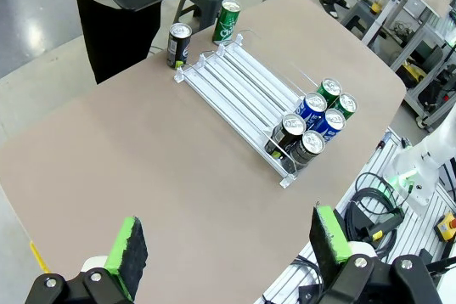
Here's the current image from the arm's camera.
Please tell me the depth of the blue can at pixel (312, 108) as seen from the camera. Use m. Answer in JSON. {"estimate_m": 0.619}
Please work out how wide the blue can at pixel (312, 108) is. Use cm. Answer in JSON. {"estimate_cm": 6.1}
